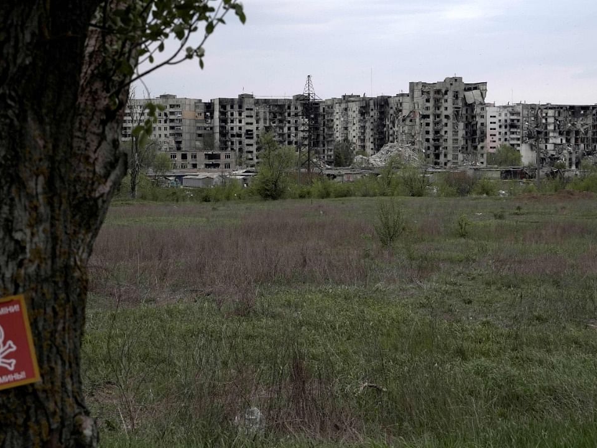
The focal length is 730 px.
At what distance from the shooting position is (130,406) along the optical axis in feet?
15.6

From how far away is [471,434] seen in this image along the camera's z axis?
434cm

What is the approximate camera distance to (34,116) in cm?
199

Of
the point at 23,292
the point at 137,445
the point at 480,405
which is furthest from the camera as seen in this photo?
the point at 480,405

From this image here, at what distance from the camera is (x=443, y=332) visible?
25.7 ft

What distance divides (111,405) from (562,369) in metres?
3.76

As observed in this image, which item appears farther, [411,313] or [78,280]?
[411,313]

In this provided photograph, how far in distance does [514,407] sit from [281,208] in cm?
2693

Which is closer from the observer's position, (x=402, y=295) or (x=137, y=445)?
(x=137, y=445)

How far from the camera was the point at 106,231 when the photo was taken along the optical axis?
19.1 m

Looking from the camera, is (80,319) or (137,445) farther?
(137,445)

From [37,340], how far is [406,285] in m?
9.49

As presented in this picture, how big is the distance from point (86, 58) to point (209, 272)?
9762 mm

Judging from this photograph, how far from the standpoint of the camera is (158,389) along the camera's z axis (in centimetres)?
575

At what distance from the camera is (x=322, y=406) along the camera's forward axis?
16.3 feet

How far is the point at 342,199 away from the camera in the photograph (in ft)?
139

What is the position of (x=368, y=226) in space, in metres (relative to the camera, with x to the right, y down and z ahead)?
(1.99, 0.06, 20.62)

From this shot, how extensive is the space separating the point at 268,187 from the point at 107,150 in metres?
41.0

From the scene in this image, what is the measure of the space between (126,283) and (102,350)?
4.56 metres

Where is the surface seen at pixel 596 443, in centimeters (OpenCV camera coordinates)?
(163, 120, 398)

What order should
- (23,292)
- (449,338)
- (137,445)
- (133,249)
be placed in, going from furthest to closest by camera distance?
1. (133,249)
2. (449,338)
3. (137,445)
4. (23,292)

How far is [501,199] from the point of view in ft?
126

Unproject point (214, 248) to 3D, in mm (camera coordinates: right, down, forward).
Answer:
(-1790, 522, 15413)
